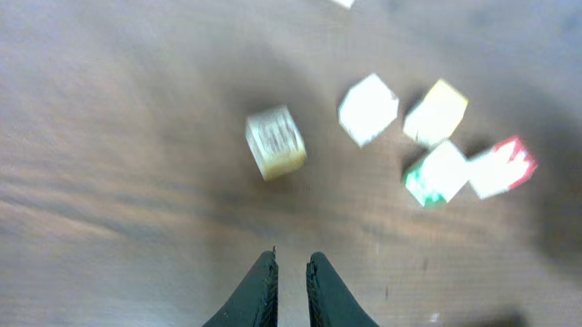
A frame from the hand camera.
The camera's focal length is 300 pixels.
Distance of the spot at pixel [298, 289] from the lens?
7.8 in

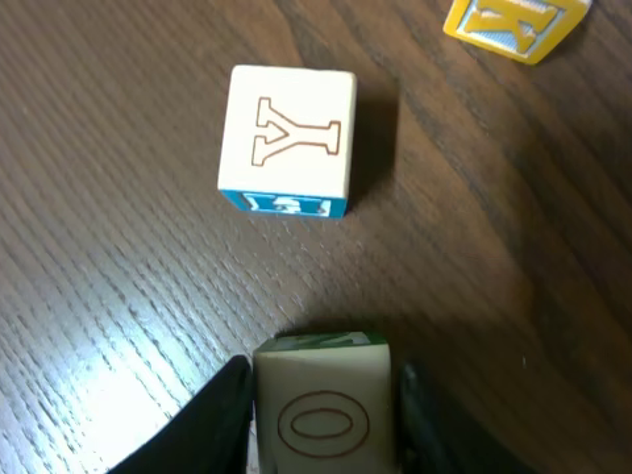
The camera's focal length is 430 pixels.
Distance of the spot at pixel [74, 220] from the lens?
5.0 in

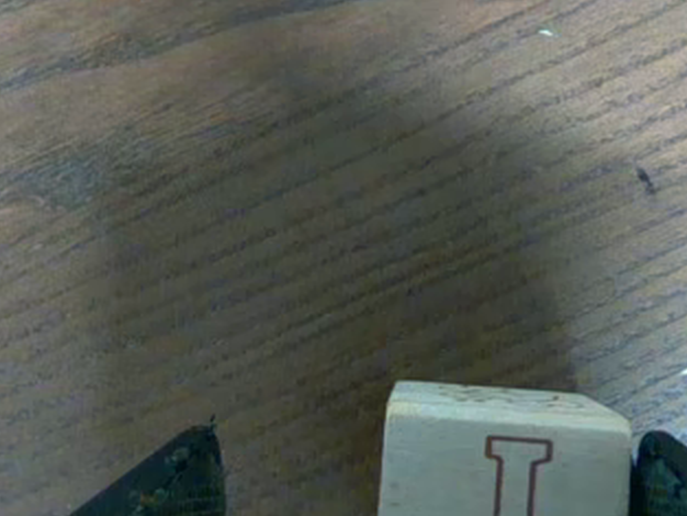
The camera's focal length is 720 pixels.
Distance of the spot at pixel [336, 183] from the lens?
4.7 in

